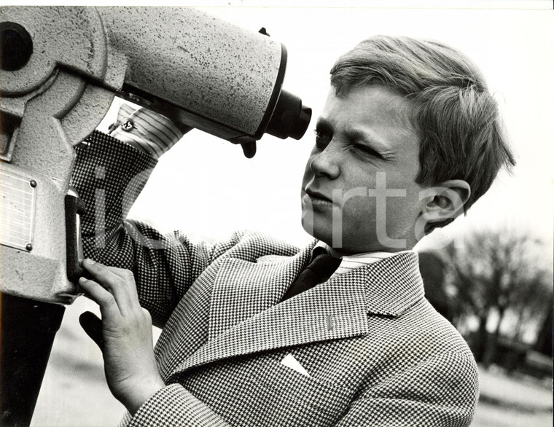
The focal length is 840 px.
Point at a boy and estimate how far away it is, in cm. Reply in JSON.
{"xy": [285, 291], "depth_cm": 82.0}
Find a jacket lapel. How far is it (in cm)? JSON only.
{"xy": [301, 309], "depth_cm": 79.0}
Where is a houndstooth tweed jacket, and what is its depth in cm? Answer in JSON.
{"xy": [256, 330], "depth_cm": 77.7}
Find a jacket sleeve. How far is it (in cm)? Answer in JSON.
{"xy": [133, 239], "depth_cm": 82.2}
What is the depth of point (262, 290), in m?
0.817
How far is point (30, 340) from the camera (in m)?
0.658
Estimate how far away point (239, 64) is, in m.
0.740
